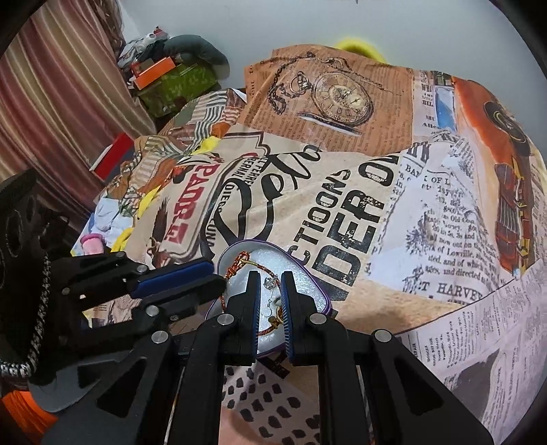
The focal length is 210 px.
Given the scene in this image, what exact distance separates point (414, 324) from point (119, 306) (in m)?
0.33

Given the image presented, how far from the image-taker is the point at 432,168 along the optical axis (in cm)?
19.3

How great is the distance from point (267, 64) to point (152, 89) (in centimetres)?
119.7

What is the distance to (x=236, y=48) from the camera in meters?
1.05

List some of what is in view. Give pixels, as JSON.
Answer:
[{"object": "bracelet", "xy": [235, 265]}]

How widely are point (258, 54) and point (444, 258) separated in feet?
4.91

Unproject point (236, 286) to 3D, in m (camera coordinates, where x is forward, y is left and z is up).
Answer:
(0.171, 0.025, -0.050)

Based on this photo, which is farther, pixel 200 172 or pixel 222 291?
pixel 200 172

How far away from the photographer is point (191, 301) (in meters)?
0.11

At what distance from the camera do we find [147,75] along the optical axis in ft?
3.03

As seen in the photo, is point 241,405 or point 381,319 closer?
point 241,405

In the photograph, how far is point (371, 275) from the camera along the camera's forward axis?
165 mm

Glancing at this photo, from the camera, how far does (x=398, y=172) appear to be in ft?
0.66

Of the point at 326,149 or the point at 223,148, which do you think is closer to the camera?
the point at 326,149

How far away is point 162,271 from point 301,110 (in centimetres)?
37.0

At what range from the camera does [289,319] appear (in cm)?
8.0

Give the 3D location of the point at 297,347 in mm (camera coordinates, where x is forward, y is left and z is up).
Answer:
(67, -11, -44)

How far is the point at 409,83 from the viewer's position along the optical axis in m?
0.36
